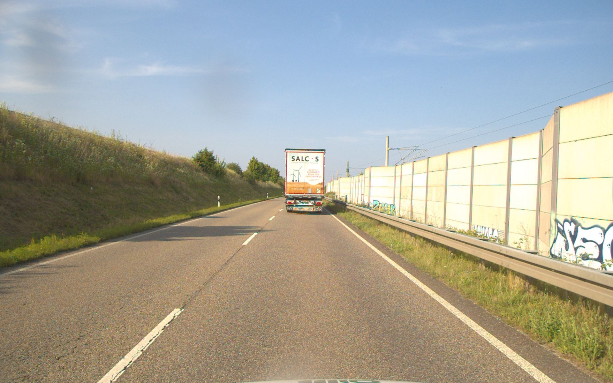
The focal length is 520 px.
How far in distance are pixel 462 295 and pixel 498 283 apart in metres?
0.61

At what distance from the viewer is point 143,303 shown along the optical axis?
275 inches

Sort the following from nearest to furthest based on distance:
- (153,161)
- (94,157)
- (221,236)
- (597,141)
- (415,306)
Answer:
(415,306) → (597,141) → (221,236) → (94,157) → (153,161)

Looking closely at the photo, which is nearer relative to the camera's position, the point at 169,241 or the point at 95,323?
the point at 95,323

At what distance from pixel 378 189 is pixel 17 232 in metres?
41.7

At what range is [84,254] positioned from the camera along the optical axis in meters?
12.1

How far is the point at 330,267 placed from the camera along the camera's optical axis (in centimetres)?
1044

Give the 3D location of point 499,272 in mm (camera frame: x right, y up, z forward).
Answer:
(3415, -1459, 9387)

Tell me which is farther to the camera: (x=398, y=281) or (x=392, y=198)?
(x=392, y=198)

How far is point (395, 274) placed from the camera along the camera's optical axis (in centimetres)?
966

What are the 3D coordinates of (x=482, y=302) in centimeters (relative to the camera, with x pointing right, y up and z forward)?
(237, -151, 716)

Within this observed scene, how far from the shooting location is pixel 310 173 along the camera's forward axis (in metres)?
32.4

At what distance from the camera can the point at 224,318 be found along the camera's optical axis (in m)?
6.30

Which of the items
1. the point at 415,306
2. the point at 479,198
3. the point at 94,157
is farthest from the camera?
the point at 94,157

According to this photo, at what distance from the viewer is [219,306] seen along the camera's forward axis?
268 inches

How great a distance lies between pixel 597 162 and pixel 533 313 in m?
8.82

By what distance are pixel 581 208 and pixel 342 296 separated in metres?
9.39

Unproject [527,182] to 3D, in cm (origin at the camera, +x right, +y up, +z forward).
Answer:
(902, 23, 2155)

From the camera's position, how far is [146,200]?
31.4 metres

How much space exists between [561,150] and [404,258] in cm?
657

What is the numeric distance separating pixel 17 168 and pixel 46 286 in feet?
46.8

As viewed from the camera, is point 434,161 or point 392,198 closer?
point 434,161

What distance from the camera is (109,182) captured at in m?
29.6
